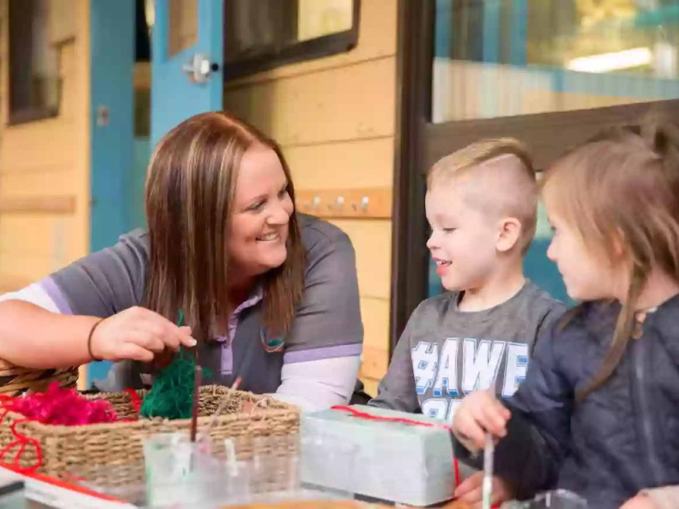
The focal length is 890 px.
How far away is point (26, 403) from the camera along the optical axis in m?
1.01

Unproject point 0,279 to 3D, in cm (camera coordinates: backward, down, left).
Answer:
(-452, 13, 171)

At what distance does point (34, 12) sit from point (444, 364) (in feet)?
11.5

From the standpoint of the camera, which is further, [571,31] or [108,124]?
[108,124]

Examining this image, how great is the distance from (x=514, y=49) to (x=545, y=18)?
4.7 inches

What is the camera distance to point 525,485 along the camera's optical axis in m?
0.94

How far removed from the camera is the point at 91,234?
3.36m

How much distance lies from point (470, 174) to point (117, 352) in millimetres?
522

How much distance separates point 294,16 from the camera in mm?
2627

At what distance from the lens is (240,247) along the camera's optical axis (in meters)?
1.43

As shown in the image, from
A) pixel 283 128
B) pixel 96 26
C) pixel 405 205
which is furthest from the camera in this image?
pixel 96 26

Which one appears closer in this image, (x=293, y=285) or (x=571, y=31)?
(x=293, y=285)

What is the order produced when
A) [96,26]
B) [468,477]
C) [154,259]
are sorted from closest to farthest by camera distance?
1. [468,477]
2. [154,259]
3. [96,26]

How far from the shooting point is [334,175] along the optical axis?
2489mm

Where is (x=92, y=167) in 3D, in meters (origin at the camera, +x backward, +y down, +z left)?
(-3.34, -0.33, 0.92)

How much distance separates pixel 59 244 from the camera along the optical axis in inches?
148

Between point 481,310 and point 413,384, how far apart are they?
14 cm

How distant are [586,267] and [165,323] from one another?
49cm

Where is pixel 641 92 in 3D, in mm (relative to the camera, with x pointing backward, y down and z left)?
(-1655, -302, -562)

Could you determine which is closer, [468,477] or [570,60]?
[468,477]

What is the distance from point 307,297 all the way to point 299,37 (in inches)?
52.1

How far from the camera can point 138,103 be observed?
4134 millimetres

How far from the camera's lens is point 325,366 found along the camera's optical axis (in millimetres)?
1426
